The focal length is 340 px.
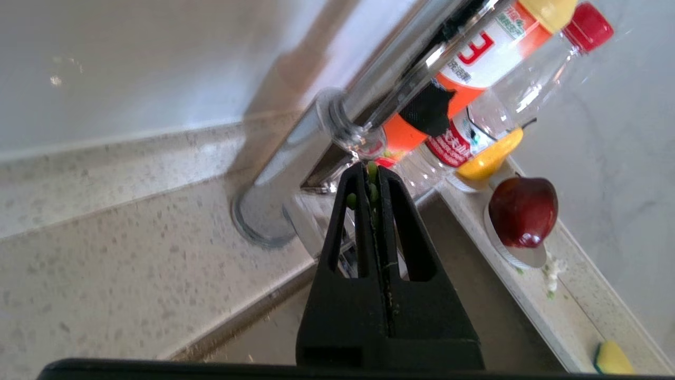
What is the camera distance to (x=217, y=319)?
0.211 m

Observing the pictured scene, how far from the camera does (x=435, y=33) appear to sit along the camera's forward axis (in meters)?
0.135

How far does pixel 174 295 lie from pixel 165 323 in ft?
0.054

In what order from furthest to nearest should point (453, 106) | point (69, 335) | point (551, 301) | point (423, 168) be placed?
point (551, 301), point (423, 168), point (453, 106), point (69, 335)

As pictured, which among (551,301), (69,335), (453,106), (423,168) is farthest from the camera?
(551,301)

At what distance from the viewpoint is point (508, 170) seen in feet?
1.441

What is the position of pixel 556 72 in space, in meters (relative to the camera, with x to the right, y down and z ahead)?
(0.164, -0.088, 0.255)

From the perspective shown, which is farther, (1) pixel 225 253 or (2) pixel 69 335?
(1) pixel 225 253

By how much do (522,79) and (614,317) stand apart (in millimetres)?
372

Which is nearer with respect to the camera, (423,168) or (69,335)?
(69,335)

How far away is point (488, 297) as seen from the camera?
411 mm

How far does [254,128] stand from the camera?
226 mm

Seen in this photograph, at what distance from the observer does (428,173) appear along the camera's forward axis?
0.319m

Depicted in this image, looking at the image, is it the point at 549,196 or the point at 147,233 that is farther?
the point at 549,196

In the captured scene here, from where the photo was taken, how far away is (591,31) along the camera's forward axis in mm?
226

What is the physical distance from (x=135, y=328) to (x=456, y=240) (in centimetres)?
34.5

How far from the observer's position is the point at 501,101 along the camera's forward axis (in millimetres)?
272

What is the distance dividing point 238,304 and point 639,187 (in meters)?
0.456

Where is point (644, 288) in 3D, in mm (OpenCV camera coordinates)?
(382, 122, 422)

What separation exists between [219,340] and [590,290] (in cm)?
47.0

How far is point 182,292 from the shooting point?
0.207 meters

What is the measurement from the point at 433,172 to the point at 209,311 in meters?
0.219

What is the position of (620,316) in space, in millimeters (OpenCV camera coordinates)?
(364, 163, 436)
